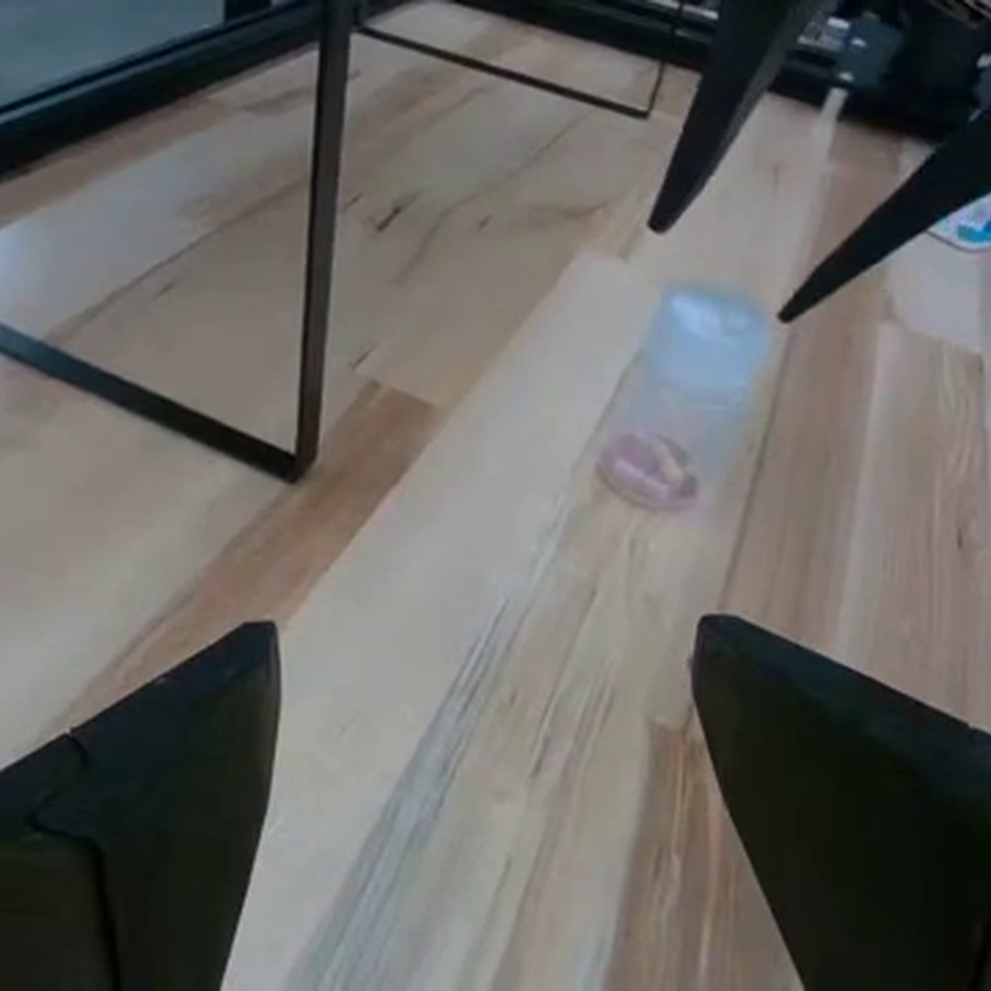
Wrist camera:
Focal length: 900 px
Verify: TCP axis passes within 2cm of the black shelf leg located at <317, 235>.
no

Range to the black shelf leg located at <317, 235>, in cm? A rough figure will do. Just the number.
22

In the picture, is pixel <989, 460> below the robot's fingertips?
no

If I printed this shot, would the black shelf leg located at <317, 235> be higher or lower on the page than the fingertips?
higher

